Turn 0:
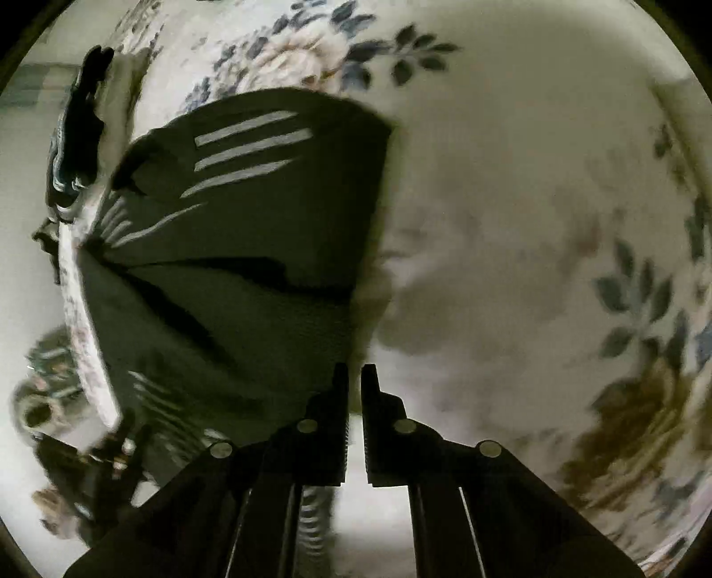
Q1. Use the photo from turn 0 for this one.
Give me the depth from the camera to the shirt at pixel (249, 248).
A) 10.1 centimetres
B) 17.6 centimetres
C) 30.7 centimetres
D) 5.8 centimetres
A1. B

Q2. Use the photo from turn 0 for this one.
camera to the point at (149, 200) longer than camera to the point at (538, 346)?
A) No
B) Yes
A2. B

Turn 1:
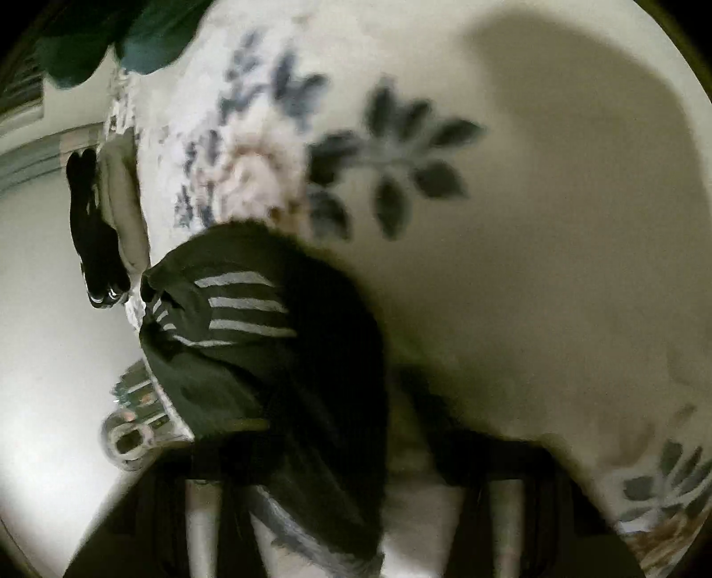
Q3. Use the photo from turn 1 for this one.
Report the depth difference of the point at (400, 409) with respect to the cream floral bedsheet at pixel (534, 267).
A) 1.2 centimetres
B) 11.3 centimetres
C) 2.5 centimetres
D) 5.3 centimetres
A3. D

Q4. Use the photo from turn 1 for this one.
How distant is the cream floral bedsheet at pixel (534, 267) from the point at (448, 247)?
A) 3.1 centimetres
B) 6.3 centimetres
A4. A

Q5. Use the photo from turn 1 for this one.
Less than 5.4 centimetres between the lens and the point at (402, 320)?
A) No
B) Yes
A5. A

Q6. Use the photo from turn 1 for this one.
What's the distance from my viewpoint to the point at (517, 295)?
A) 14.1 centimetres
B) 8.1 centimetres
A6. B

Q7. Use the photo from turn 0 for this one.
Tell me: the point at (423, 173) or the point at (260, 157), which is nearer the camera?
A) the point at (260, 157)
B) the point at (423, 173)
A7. B

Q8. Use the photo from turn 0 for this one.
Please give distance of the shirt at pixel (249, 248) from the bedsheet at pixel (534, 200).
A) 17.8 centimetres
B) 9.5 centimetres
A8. A

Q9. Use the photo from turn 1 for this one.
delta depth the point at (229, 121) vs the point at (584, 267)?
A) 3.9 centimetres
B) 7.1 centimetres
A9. B

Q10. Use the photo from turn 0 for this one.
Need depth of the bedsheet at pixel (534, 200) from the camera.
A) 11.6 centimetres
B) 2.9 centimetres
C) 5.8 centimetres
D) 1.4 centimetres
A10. A

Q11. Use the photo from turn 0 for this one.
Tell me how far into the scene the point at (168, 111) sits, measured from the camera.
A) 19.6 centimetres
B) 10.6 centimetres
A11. A

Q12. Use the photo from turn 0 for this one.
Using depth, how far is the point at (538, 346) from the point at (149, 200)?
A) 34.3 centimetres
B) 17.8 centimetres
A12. A

